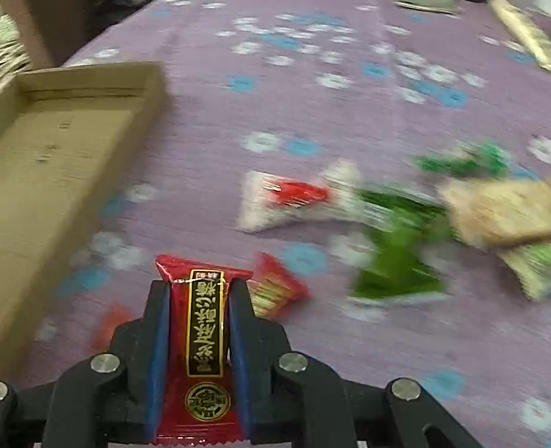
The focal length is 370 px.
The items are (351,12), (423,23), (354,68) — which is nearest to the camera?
(354,68)

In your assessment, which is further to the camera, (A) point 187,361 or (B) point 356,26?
(B) point 356,26

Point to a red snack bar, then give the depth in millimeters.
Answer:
(201,347), 101 millimeters

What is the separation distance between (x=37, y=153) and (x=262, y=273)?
0.805ft

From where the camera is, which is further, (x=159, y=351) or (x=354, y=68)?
(x=354, y=68)

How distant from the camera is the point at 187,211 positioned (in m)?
0.24

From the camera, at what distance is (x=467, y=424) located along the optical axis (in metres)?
0.14

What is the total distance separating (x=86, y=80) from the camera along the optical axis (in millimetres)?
314

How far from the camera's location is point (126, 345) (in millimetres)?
84

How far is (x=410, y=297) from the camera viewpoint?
185 mm

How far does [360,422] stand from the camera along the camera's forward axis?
0.07m

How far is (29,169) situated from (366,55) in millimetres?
331

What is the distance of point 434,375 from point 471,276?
0.06 meters

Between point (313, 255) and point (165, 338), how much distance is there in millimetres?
127

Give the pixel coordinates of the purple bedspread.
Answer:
(321,29)

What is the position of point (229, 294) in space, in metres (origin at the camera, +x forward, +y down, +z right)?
(0.111, 0.022, -0.014)

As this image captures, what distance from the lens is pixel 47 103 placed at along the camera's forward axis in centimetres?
33.1

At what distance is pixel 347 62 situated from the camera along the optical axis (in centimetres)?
31.8

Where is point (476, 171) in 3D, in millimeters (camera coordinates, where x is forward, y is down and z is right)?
(223, -32, 138)
